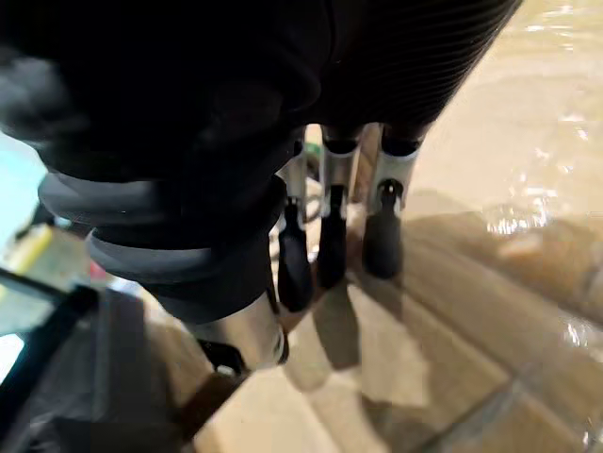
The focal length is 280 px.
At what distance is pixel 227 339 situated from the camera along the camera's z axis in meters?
0.094

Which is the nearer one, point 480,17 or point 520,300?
point 480,17

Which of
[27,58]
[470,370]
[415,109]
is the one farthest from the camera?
[470,370]

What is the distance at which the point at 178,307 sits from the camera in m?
0.078

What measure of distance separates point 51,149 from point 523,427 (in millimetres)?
170

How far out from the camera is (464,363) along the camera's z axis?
0.130 meters

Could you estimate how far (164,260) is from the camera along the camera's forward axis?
64mm

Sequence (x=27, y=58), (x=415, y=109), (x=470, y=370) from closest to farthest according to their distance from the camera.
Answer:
1. (x=27, y=58)
2. (x=415, y=109)
3. (x=470, y=370)

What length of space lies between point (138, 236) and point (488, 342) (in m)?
0.148

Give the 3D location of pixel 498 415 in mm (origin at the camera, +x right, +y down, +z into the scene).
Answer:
(83, 73, 116)

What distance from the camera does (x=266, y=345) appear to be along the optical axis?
0.352 ft

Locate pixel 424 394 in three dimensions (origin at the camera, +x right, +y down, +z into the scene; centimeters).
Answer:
(6.0, 7.1, 13.0)

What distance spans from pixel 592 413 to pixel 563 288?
0.166ft

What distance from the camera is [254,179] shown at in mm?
61

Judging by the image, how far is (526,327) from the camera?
0.127m

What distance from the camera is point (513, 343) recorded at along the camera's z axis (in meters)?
0.126

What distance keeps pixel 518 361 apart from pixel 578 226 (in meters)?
0.074

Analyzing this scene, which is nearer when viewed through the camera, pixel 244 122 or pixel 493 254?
pixel 244 122

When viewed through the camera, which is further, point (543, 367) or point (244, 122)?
point (543, 367)

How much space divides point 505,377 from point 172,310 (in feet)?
0.446

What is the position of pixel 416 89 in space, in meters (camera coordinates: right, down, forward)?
(0.035, -0.042, 0.080)

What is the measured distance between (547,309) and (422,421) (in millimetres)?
75

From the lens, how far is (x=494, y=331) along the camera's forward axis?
5.18 inches
